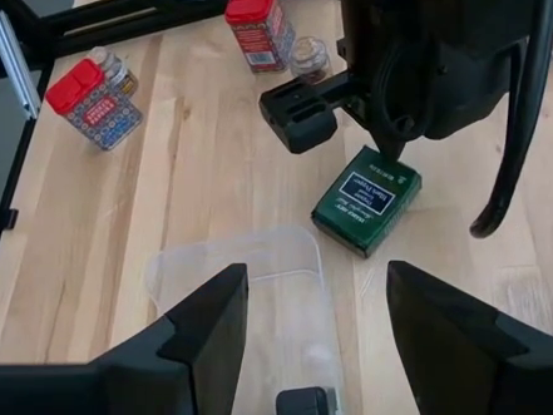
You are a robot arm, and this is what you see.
Depth order question: does the point at <546, 198> come after the point at <75, 301> going away from the camera? True or false?
Answer:
false
Depth order question: does the point at <300, 134> come after the point at <438, 375> going away from the camera? True or false?
Answer:
true
Using depth, how far is the point at <438, 375> from the point at <546, 198>? Give it in centimeters. Tell me briefly.
Answer:
The distance from the point at <438, 375> to the point at <546, 198> is 31.2 centimetres.
Now find how far the point at <300, 134> is from the point at <144, 295>. Give it in centimeters. Tell me briefly.
Answer:
Between the point at <144, 295> and the point at <300, 134>, the distance is 24.2 centimetres.
Is the point at <90, 242> more distant from the camera than 100 centimetres? True or false?
Answer:
false
How distant is the point at <211, 168> from the point at <90, 242>? Give it in centimeters. Tell me briefly.
Answer:
From the point at <90, 242> to the point at <211, 168> it is 15.6 centimetres.
Estimate the camera's range to the point at <144, 295>. Give it in centimeters. Tell me briefly.
Answer:
The point at <144, 295> is at a depth of 39.6 centimetres.
What's the distance to the point at <211, 168> from the camera position? Give it in centimeters. Tell me briefly.
Answer:
The point at <211, 168> is at a depth of 43.6 centimetres.
